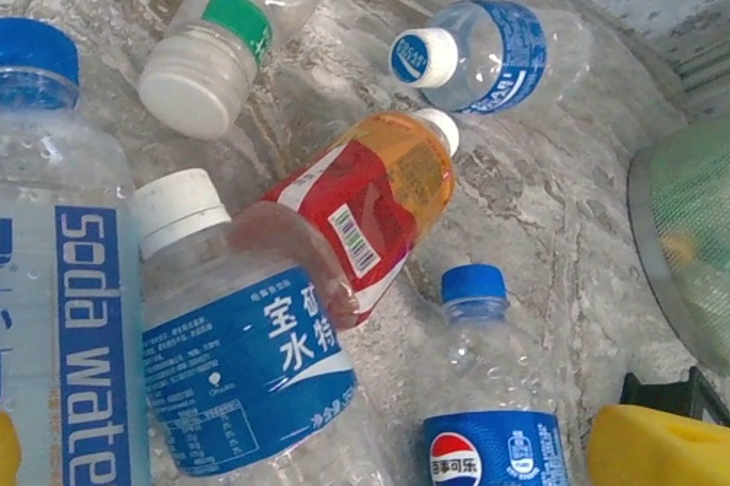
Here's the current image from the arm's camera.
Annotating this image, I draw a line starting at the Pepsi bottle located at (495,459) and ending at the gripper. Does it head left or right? Left.
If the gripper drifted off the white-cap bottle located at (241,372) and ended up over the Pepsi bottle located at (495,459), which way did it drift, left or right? Right.
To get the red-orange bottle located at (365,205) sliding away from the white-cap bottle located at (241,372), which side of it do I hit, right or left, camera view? Left.
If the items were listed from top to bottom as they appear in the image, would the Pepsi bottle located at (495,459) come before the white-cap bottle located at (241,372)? No.
